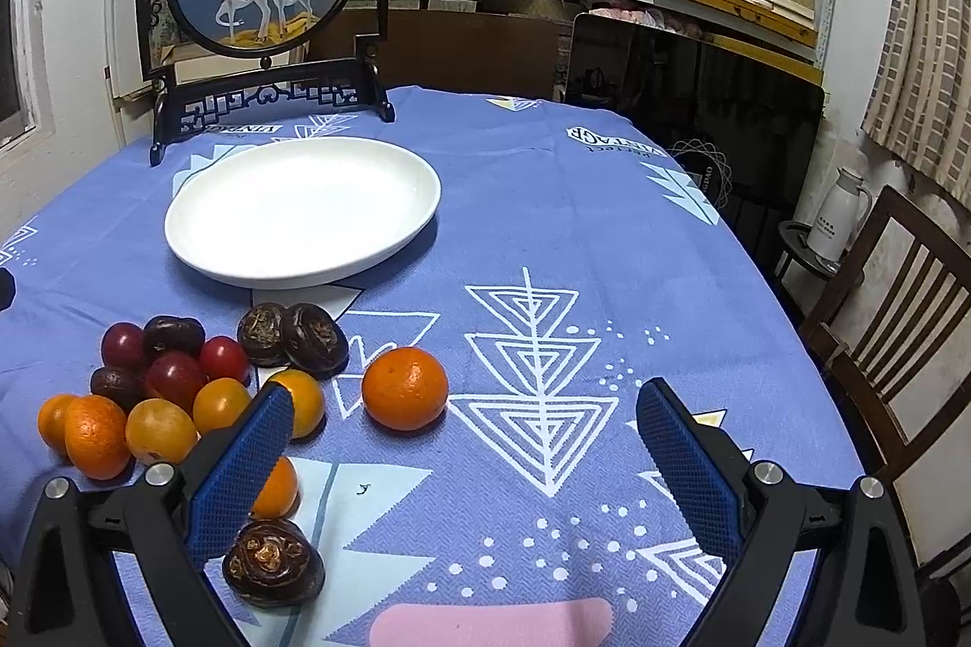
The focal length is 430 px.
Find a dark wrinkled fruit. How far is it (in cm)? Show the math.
Position in the image: (316, 343)
Opposite edges: (290, 307), (334, 372)
Size in pixels = √((334 − 290)² + (372 − 307)²) = 78 px
Real size ≈ 4.5 cm
Depth = focal length × real size ÷ size in pixels = 430 × 4.5 ÷ 78 = 24.8 cm
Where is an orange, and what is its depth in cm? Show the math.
Position in the image: (404, 387)
Opposite edges: (361, 389), (447, 389)
Size in pixels = 447 − 361 = 86 px
Real size ≈ 4.4 cm
Depth = focal length × real size ÷ size in pixels = 430 × 4.4 ÷ 86 = 22.0 cm
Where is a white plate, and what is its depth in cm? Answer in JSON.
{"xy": [300, 212], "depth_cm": 38.0}
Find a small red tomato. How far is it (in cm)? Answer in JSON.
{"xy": [223, 359], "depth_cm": 21.2}
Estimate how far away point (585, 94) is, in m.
1.194
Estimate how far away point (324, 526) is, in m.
0.162
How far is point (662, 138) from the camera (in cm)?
123.1
